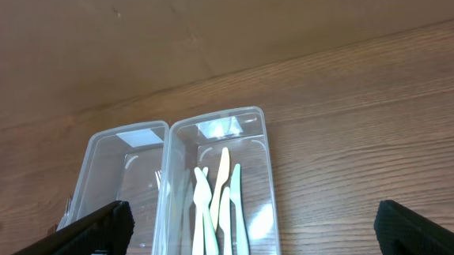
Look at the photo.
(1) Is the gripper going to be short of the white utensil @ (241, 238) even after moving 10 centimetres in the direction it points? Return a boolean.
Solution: true
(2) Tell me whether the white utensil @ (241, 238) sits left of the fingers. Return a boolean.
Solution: true
